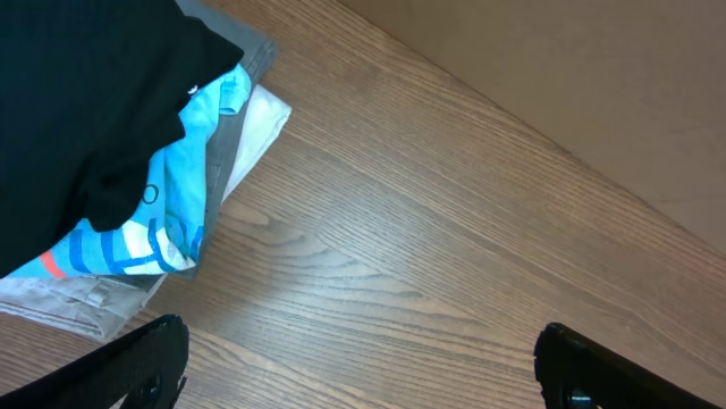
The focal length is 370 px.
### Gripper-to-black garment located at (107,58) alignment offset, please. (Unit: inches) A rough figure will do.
left by 6 in and up by 2 in

